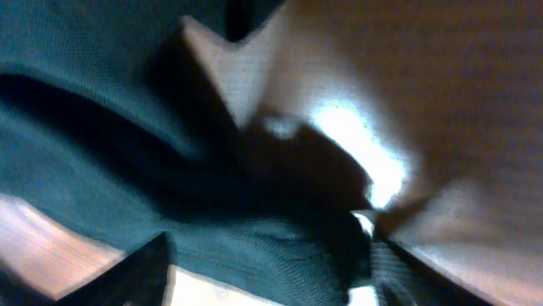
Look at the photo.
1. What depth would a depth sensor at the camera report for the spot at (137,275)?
7.1 centimeters
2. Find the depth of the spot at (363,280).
10.0 centimeters
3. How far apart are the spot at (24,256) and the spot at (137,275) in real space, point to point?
30.5 centimeters
